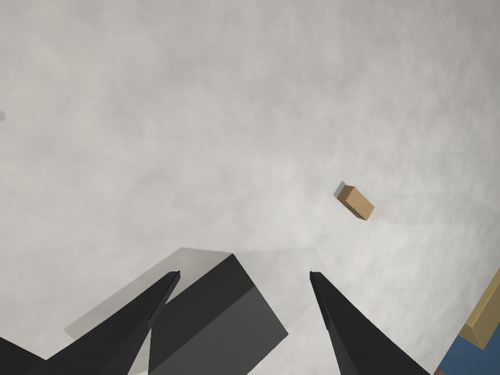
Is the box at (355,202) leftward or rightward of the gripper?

Should be right.

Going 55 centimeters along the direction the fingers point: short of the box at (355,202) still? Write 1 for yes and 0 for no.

0

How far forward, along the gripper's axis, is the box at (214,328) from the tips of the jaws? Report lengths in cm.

Approximately 8.3 centimeters.

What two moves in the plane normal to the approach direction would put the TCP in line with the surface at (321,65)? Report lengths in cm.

Approximately 10.3 centimeters right and 19.4 centimeters up.

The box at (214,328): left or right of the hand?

Easy: left.

